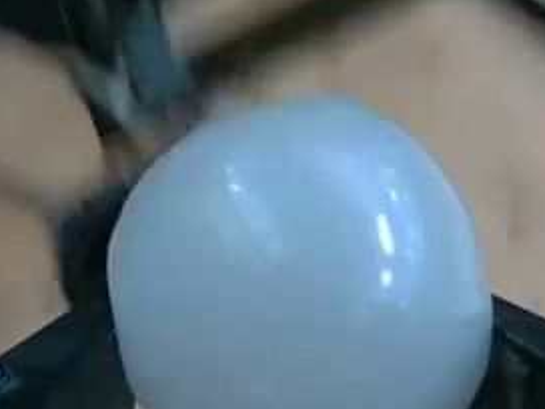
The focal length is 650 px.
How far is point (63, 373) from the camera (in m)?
0.071
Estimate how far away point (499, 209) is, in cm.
45.2
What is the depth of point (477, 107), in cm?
51.5
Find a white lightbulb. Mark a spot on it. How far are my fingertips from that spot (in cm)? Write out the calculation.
Where the fingertips would meet: pixel (291, 307), depth ≈ 10.9 cm
White lightbulb: pixel (301, 299), depth ≈ 8.2 cm
Forward = object depth - fingertip depth = 8.2 - 10.9 = -2.7 cm
Right of the fingertips ≈ -0.1 cm
Down from the fingertips ≈ -0.5 cm
Straight-line distance = √(forward² + right² + down²) = √((-2.7)² + (-0.1)² + (-0.5)²) = 2.7 cm
